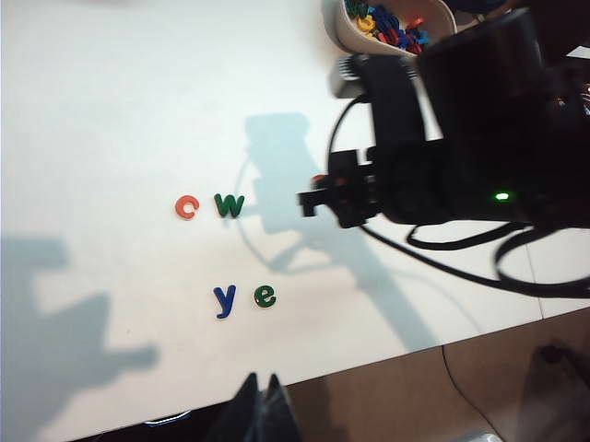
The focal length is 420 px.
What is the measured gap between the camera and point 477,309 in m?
0.579

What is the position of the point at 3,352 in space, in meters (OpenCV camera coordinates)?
(-0.253, 0.110, 0.353)

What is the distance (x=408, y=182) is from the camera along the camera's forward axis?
285 millimetres

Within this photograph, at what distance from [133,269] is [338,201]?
0.736 feet

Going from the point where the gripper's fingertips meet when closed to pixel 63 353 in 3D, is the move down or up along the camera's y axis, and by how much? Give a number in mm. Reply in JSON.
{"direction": "down", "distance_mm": 78}

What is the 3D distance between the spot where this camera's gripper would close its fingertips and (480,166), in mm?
185

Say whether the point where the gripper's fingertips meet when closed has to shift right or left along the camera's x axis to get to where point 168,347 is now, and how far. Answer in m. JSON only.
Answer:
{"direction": "left", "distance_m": 0.121}

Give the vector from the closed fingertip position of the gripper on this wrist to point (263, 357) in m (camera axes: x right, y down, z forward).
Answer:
(-0.033, 0.106, 0.349)

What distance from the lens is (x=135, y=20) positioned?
46.0cm

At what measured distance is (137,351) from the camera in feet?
1.299

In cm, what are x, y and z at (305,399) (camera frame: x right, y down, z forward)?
(0.8, 52.3, 123.9)

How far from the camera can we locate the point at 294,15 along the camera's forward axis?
1.810 ft

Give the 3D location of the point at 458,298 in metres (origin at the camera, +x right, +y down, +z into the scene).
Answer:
(0.212, 0.104, 0.571)

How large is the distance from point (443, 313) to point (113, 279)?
1.323ft

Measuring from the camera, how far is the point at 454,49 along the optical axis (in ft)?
0.671

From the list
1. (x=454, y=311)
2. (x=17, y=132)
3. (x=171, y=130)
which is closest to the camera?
(x=17, y=132)

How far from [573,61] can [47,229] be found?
908 mm

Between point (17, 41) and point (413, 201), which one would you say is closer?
point (413, 201)

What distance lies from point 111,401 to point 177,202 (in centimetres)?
19.7

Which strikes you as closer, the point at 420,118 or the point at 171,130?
the point at 420,118

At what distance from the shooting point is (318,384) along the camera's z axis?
1.265 metres

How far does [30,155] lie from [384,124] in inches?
12.78

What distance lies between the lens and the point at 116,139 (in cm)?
42.6

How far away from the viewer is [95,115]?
42.2cm

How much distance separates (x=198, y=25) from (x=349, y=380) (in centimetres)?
112.4

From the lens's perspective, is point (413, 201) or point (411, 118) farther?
point (411, 118)

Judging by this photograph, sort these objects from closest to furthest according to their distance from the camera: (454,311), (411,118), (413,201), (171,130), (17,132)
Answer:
(413,201) → (411,118) → (17,132) → (171,130) → (454,311)
